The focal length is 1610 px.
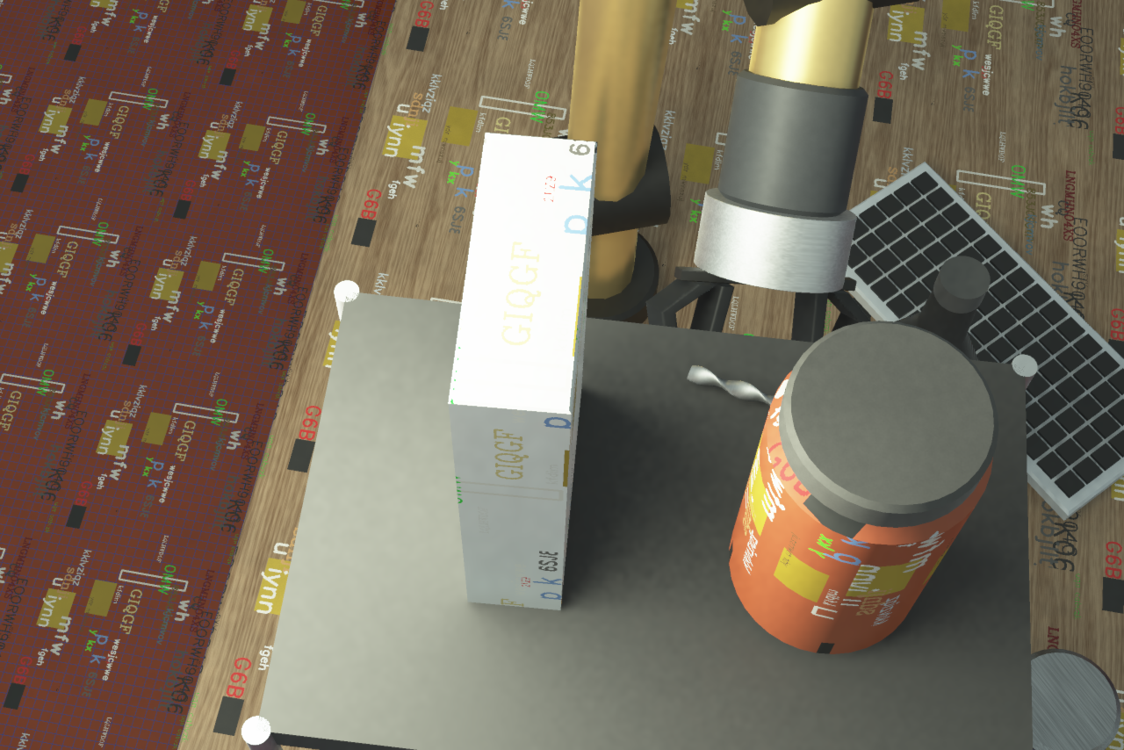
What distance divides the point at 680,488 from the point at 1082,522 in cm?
67.8

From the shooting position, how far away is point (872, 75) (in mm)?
1404

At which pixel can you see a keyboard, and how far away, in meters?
[1000,329], 1.268 meters

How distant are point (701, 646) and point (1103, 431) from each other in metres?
0.725

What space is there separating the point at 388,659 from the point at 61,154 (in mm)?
1857

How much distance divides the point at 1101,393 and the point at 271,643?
0.656m

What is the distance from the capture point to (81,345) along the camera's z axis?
214.5cm

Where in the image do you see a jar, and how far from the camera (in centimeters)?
[861,484], 48.6 centimeters

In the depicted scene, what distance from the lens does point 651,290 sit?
4.132ft

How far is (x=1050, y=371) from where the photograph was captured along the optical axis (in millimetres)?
1252

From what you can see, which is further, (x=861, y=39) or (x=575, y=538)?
(x=861, y=39)

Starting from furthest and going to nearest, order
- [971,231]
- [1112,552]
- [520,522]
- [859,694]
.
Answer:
[971,231] > [1112,552] > [859,694] > [520,522]

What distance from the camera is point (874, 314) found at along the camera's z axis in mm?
1284

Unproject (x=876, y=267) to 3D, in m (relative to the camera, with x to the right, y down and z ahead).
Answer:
(0.253, -0.086, 1.293)

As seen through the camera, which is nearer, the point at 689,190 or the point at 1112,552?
the point at 1112,552

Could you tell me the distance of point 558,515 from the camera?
525 mm

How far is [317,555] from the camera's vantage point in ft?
2.020

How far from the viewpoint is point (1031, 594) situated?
1.184 metres

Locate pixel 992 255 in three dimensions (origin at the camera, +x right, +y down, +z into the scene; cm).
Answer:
(34.9, -9.7, 130.3)
